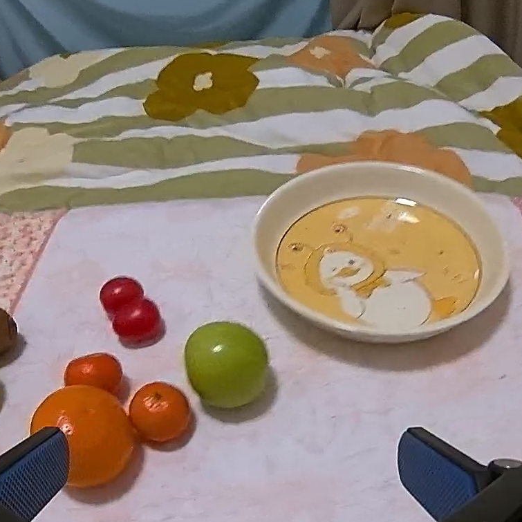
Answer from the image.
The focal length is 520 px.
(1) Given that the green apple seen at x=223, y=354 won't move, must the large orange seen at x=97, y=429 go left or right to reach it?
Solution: right
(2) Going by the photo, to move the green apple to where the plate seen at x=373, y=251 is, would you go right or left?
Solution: right
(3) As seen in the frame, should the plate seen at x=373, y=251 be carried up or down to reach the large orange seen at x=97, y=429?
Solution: down
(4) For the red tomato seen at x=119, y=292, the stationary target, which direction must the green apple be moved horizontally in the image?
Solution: left
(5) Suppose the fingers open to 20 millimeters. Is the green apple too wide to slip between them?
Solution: yes
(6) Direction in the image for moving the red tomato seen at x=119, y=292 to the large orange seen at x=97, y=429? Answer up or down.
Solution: down
